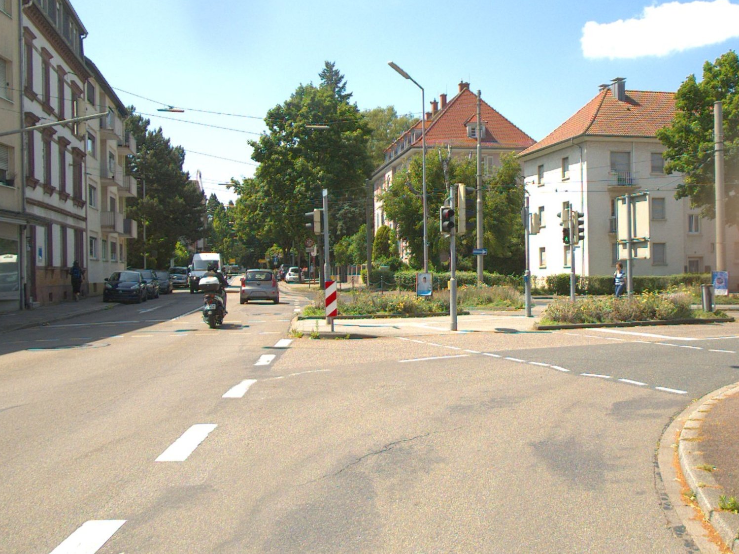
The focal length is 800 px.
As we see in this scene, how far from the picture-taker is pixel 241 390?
989 cm

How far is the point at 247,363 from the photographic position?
41.3 feet

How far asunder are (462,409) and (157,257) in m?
61.0

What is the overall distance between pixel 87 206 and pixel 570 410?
39667 millimetres

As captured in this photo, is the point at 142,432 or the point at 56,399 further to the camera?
the point at 56,399

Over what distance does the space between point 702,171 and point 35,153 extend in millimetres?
30799

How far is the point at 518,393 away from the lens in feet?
31.4

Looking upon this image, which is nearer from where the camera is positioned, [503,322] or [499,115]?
[503,322]

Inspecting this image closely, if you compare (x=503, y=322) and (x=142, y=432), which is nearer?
(x=142, y=432)

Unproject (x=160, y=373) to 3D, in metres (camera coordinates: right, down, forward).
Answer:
(-3.00, 1.33, 11.71)

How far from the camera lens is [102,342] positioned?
17.2 m

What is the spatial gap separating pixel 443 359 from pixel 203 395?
4812 mm

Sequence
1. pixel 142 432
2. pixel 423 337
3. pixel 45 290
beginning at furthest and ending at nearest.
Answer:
pixel 45 290 > pixel 423 337 > pixel 142 432

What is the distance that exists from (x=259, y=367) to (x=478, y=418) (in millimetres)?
4975

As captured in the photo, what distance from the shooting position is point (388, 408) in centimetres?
857

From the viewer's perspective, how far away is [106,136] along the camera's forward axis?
48359 mm

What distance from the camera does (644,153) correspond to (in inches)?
2057

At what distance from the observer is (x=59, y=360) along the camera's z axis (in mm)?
13555

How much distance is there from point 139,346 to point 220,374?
5242 millimetres

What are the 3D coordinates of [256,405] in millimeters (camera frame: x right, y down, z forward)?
(-1237, 1342, 8852)

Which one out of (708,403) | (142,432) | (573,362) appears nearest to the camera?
(142,432)

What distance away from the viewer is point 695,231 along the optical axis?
53.7 metres

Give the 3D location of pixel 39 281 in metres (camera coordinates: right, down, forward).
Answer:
(-13.33, 0.19, 33.14)
